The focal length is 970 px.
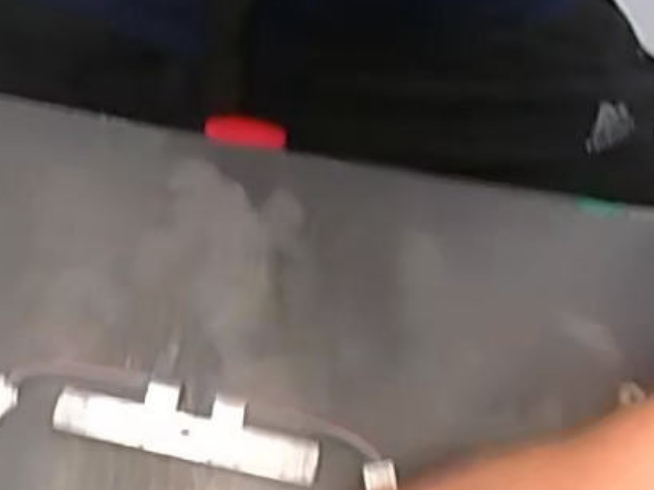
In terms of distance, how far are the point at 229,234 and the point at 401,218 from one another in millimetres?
70

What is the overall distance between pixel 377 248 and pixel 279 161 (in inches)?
2.14

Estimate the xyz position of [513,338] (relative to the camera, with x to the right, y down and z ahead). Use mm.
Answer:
(74, 37, 386)

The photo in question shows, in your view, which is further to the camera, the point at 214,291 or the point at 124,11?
the point at 124,11

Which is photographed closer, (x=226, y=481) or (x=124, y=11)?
(x=226, y=481)

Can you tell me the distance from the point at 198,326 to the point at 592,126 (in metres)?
0.31

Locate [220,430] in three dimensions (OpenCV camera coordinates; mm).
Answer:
(-39, 68, 361)

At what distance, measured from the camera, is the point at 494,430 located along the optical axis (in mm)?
374

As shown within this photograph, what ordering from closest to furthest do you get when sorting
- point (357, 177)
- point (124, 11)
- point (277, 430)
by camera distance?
1. point (277, 430)
2. point (357, 177)
3. point (124, 11)

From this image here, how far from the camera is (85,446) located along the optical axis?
1.216 feet

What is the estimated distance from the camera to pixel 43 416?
37.3 centimetres

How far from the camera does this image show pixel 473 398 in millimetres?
379

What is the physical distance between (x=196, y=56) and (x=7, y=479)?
10.29 inches

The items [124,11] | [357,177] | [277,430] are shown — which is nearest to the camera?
[277,430]

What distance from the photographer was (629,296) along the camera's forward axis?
38.6 centimetres

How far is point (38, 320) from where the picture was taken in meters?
0.38

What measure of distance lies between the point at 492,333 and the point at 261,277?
9.5 centimetres

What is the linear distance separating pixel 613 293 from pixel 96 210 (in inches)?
8.27

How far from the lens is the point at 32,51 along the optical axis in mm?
564

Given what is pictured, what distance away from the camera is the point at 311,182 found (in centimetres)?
39.8

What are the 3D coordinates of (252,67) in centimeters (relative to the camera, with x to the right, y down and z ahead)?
(-4.0, -9.6, 52.4)

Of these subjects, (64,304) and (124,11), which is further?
(124,11)

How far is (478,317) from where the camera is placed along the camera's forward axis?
1.276 ft
